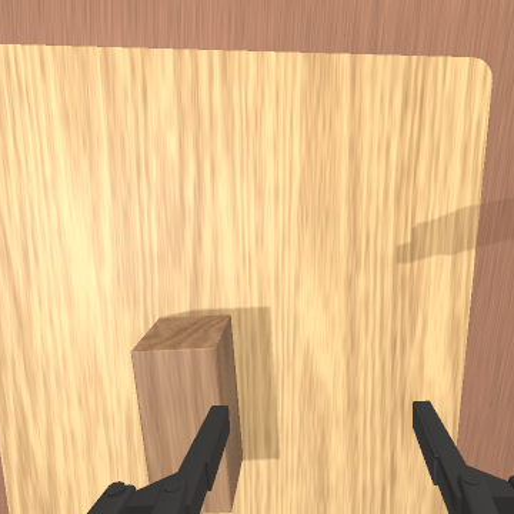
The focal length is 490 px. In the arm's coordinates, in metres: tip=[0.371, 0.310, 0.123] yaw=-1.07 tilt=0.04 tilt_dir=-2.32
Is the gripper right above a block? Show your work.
Block: at (183, 394)
Spot straight below the gripper: (315, 286)
Offset right in the image ≈ -0.082 m
Offset up in the image ≈ -0.048 m
Image right, in the arm's axes = (cos(yaw), sin(yaw)) = (cos(-1.07), sin(-1.07)) = (0.480, -0.877)
Image up, in the arm's axes = (-sin(yaw), cos(yaw)) = (0.877, 0.480)
Move = offset right × image right + offset up × image up = -0.082 × (0.480, -0.877) + (-0.048) × (0.877, 0.480) = (-0.081, 0.049) m
Target = tip + move = (0.371, 0.310) + (-0.081, 0.049) = (0.290, 0.359) m
Length of the move = √((-0.081)² + 0.049²) = 0.095 m
Lined up (within 0.02 m)? 0.095 ≥ 0.02, so no
